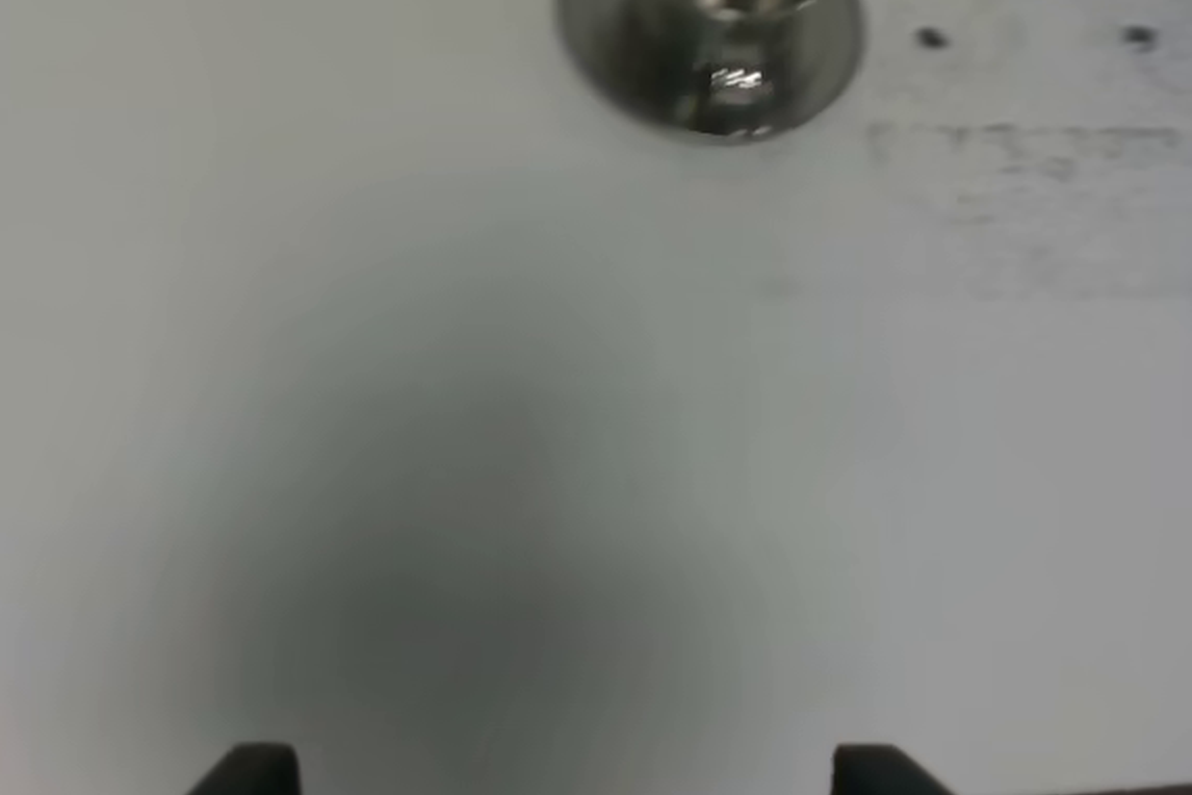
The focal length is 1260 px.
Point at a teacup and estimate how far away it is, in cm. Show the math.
Pixel: (712, 36)
Edge pixels: (571, 59), (860, 59)
Size in the image = 860 - 571 = 289 px
Physical size ≈ 9.4 cm
Distance = focal length * physical size / size in the image = 1260 * 9.4 / 289 = 41.0 cm
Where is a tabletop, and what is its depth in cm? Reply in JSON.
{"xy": [483, 454], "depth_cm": 36.0}
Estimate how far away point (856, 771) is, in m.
0.113
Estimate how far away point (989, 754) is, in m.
0.341
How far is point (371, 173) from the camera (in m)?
0.393
